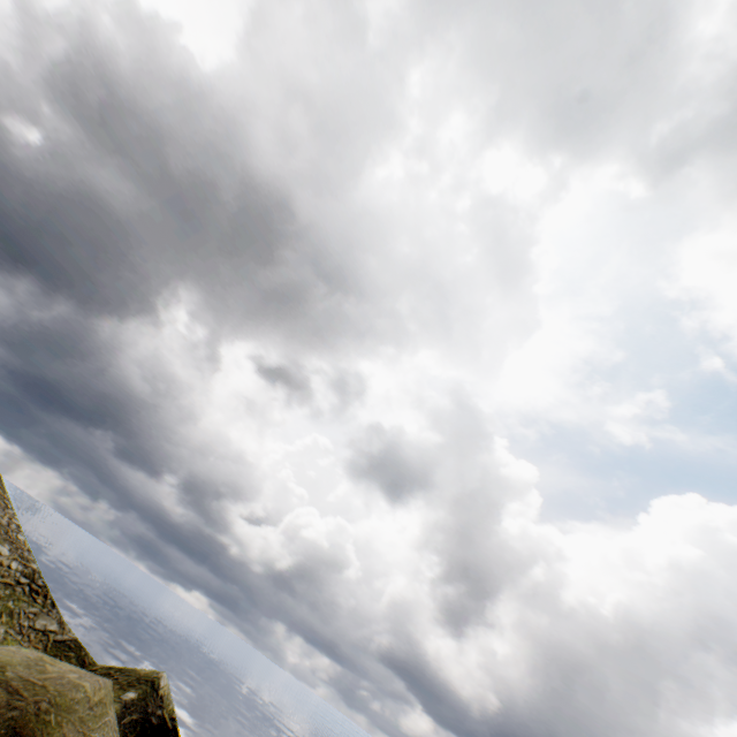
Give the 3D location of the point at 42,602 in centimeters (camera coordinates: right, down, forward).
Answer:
(-2874, 2063, 3244)

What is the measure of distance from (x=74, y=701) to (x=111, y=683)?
8.28 feet

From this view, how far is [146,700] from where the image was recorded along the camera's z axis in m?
28.3

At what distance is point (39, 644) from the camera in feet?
96.9

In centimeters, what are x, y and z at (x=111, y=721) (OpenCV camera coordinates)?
(-1003, 1375, 1436)

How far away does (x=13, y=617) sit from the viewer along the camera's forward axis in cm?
2978

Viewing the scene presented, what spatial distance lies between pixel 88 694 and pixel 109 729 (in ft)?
5.15

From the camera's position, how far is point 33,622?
30672 millimetres

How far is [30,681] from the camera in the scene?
13078mm

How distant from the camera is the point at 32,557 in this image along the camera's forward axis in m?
35.3

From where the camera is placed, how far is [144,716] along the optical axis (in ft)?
90.2

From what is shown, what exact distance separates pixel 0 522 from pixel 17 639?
39.0ft

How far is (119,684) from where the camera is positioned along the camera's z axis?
2867 cm

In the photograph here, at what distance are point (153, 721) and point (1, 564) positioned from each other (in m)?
19.0

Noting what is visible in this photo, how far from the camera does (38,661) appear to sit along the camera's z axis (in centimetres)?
1461

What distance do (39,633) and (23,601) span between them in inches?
126

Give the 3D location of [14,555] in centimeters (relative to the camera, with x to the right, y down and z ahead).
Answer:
(-3234, 1709, 3366)
